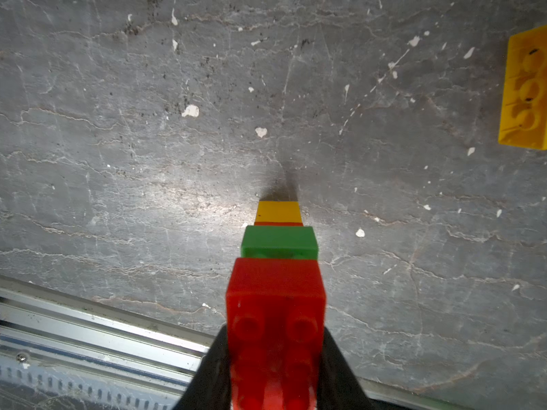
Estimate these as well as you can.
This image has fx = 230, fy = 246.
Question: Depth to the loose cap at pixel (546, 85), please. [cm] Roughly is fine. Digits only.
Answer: 13

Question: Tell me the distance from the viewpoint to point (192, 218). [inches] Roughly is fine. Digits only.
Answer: 8

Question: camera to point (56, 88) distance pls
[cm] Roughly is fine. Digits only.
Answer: 16

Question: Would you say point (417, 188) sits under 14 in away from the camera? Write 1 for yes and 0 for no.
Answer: 1

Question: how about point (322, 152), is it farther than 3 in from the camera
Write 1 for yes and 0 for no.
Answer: 1

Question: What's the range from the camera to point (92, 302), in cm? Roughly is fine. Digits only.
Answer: 23

